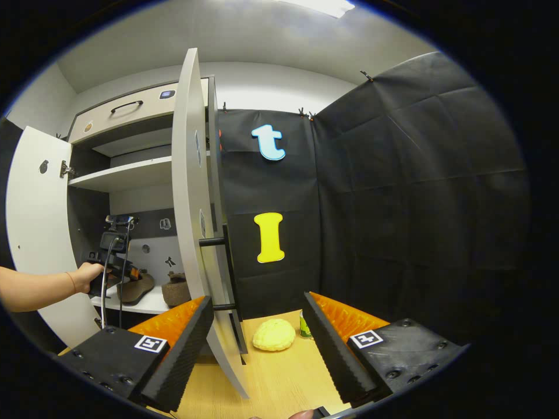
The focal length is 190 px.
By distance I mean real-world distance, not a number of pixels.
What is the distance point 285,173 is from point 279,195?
0.522ft

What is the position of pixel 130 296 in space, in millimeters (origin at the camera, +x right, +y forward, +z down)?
(-431, 363, 298)

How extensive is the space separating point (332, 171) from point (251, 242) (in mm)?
662

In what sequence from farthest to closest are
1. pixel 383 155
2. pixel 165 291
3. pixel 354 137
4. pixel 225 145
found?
pixel 225 145, pixel 354 137, pixel 383 155, pixel 165 291

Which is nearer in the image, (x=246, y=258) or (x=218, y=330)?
(x=218, y=330)

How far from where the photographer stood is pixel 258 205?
105.8 centimetres

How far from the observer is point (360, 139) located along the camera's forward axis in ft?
2.69

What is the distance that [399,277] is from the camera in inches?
25.18

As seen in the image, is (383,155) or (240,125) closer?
(383,155)

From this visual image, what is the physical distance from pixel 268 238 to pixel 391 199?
27.66 inches

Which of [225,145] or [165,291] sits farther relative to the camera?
[225,145]

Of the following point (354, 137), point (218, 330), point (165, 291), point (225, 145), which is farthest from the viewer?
point (225, 145)

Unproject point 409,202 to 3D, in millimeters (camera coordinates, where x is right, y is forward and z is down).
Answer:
(521, 614, -33)

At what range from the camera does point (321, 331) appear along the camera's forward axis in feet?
0.29

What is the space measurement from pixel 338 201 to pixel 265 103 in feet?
3.10

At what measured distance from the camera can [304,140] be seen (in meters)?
1.20

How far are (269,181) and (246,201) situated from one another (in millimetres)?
192

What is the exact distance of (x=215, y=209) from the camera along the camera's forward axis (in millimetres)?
388

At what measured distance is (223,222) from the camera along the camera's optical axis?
39.6 cm

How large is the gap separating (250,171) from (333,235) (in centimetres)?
64.4

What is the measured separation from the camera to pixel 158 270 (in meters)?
0.60

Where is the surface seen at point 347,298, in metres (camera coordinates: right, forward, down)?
(0.416, 0.921, 0.573)

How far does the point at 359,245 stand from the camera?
878 mm
